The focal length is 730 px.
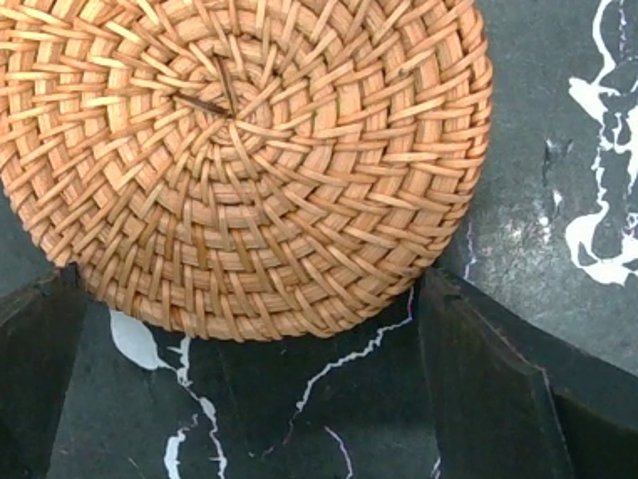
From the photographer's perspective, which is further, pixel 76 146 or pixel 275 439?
pixel 275 439

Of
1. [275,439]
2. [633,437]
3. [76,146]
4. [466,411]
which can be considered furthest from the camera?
[275,439]

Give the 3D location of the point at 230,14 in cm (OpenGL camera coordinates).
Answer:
(-1.6, 4.1, -13.0)

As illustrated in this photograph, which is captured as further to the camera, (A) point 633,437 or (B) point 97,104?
(B) point 97,104

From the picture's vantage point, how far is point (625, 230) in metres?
0.15

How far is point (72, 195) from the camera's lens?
0.461 ft

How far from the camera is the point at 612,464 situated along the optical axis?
6.8cm

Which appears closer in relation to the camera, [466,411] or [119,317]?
[466,411]

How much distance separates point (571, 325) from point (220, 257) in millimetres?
76

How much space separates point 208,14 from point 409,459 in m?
0.11

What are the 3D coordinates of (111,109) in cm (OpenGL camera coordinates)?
(-4.0, 2.5, -13.6)

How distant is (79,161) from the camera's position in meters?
0.14

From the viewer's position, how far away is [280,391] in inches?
6.39

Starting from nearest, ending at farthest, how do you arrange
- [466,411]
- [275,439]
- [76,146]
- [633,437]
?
[633,437]
[466,411]
[76,146]
[275,439]

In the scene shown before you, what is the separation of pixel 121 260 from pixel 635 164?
0.10m

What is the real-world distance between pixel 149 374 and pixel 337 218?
5.7 centimetres

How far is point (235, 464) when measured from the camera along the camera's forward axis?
6.60 inches

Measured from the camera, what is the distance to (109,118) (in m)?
0.14

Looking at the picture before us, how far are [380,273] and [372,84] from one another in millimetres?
37

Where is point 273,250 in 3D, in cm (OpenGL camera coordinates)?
(-0.9, -0.2, -14.3)

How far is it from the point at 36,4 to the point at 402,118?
0.07m

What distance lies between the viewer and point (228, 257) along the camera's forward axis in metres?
0.14

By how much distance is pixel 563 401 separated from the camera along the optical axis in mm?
82
